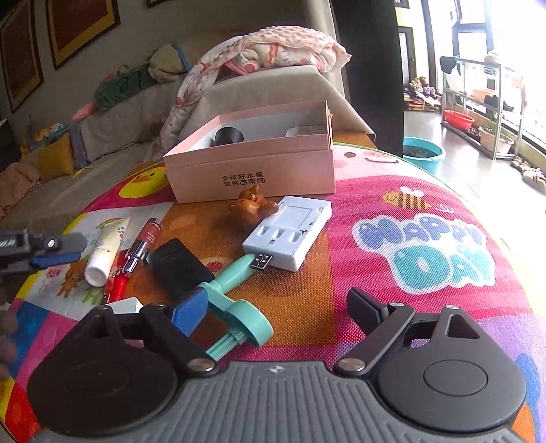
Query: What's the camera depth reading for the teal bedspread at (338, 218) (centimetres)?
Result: not visible
Query: If you measured from the camera, would the point at (393, 284) or the point at (338, 254) be closer?
Result: the point at (393, 284)
Query: Give a pixel on a white block, and its distance along the optical axis in centimetres.
Result: (128, 305), 16.1 centimetres
